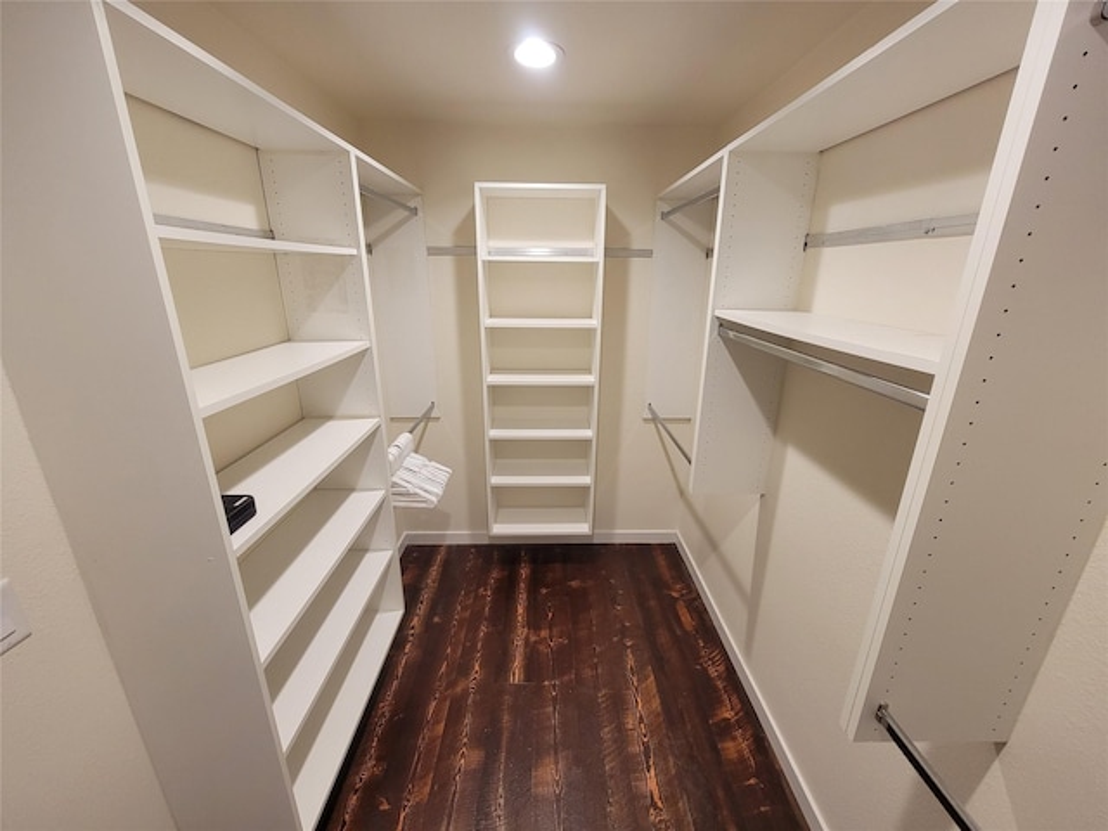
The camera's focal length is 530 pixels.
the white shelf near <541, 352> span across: 0.66m
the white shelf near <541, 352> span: 1.93m
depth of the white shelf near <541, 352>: 3.04m
